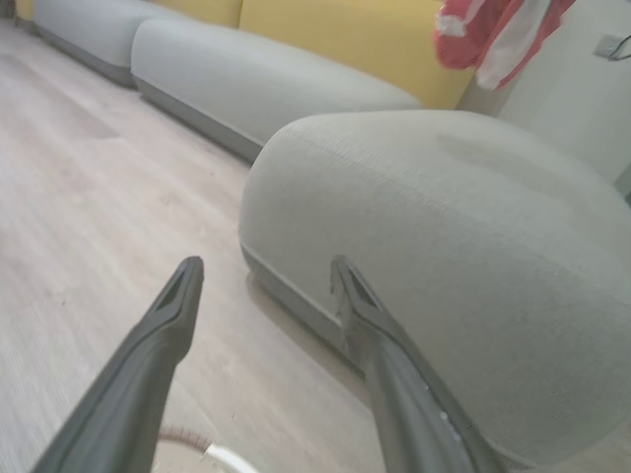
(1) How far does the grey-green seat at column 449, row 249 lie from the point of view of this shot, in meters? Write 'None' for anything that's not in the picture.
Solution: 0.39
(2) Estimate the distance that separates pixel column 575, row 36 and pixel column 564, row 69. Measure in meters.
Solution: 0.13
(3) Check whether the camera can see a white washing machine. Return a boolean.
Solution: false
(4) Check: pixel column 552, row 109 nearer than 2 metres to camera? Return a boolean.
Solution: true
